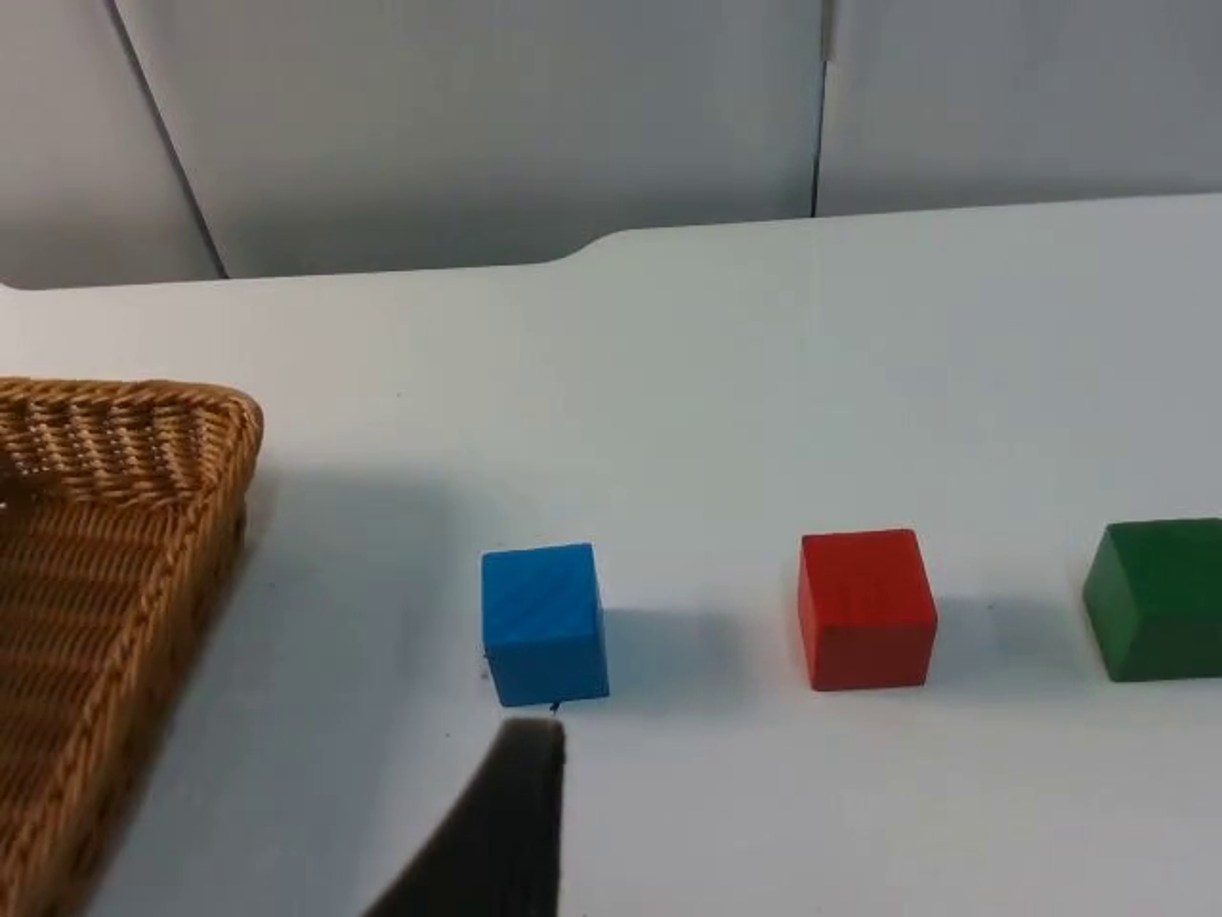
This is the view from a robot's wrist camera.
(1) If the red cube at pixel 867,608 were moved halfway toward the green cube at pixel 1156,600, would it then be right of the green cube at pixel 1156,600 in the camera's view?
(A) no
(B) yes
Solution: (A) no
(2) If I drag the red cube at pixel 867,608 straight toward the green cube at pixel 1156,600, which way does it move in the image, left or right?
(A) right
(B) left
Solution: (A) right
